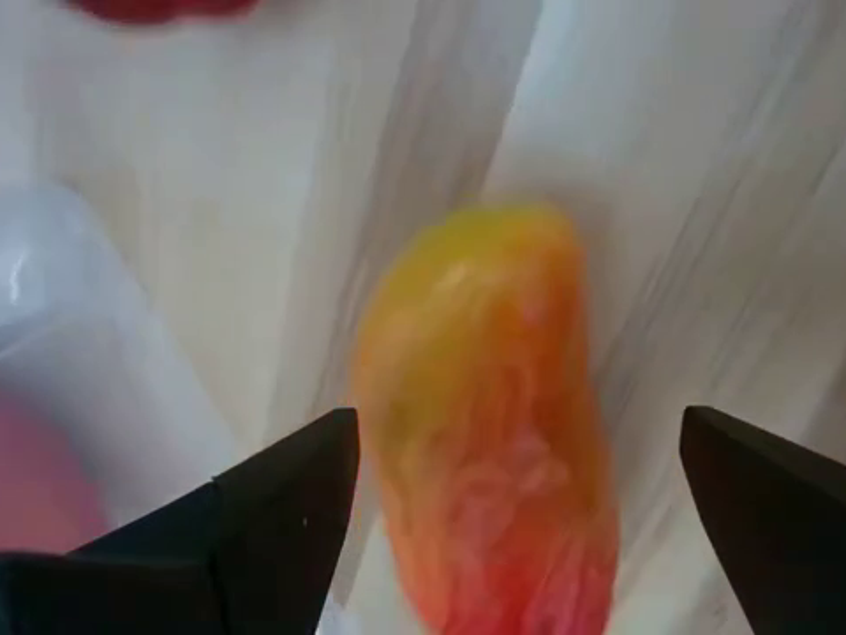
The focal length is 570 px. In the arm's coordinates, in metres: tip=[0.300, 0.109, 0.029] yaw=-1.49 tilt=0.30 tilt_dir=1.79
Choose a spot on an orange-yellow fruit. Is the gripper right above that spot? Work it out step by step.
Orange-yellow fruit: at (483, 424)
Going straight down, the gripper lands at: (537, 406)
Offset right in the picture ~ -0.010 m
Offset up in the picture ~ -0.003 m
Picture right, in the arm's axes = (cos(yaw), sin(yaw)) = (cos(-1.49), sin(-1.49)) = (0.081, -0.997)
Picture up, in the arm's axes = (-sin(yaw), cos(yaw)) = (0.997, 0.081)
Move = offset right * picture right + offset up * picture up = -0.010 * (0.081, -0.997) + (-0.003) * (0.997, 0.081) = (-0.004, 0.010) m
New position = tip + move = (0.300, 0.109) + (-0.004, 0.010) = (0.296, 0.119) m
Distance to move = sqrt((-0.004)**2 + 0.010**2) = 0.011 m
Lined up (within 0.02 m)? 0.011 < 0.02, so yes
